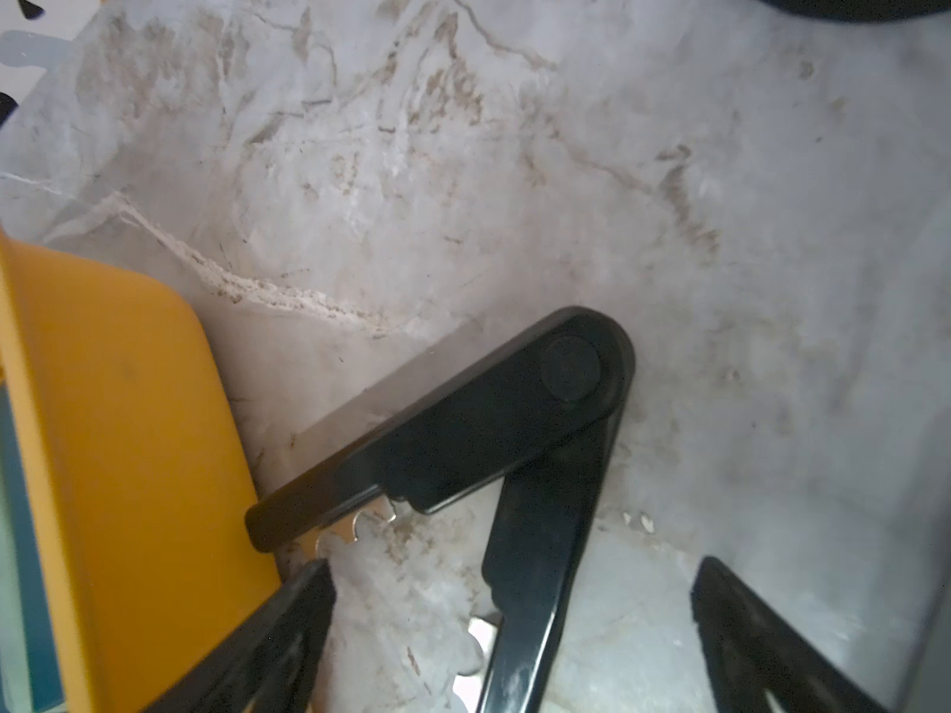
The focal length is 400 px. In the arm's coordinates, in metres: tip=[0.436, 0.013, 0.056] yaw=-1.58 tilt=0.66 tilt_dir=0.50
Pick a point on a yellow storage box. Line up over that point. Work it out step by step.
Yellow storage box: pixel (92, 340)
Going straight down, the gripper lands at: (537, 557)
Error right in the picture ~ -0.139 m
Error up in the picture ~ 0.057 m
Picture right, in the arm's axes = (cos(yaw), sin(yaw)) = (cos(-1.58), sin(-1.58)) = (-0.009, -1.000)
Picture up, in the arm's axes = (-sin(yaw), cos(yaw)) = (1.000, -0.009)
Move = error right * picture right + error up * picture up = -0.139 * (-0.009, -1.000) + 0.057 * (1.000, -0.009) = (0.058, 0.138) m
Goal = tip + move = (0.436, 0.013) + (0.058, 0.138) = (0.494, 0.151) m
Length of the move = sqrt(0.058**2 + 0.138**2) = 0.150 m
Already lined up (within 0.02 m)? 0.150 >= 0.02, so no
